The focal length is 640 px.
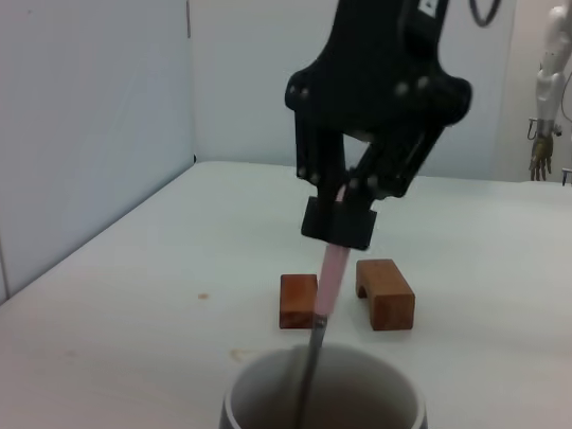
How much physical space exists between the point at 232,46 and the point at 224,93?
0.06 meters

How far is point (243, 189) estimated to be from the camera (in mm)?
774

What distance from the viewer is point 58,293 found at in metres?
0.53

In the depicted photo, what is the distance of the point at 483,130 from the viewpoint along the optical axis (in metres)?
0.82

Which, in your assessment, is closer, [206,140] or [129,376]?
[129,376]

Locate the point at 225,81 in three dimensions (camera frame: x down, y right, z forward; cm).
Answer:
(-17.5, -8.0, 85.2)

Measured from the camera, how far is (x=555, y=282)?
544mm

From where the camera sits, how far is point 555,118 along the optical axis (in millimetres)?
2350

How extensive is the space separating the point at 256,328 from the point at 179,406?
0.328 feet

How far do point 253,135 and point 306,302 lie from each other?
0.43 metres

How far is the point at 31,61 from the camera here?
0.53 m

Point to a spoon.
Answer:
(333, 280)

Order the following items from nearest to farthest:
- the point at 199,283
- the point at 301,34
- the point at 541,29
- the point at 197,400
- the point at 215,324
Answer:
the point at 197,400
the point at 215,324
the point at 199,283
the point at 301,34
the point at 541,29

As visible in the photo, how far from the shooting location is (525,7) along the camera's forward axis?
2.30 metres

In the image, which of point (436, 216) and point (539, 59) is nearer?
point (436, 216)

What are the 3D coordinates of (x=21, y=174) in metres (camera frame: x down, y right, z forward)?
(-0.033, -0.215, 0.527)

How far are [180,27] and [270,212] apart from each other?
0.28 m

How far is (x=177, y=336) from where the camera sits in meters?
0.47
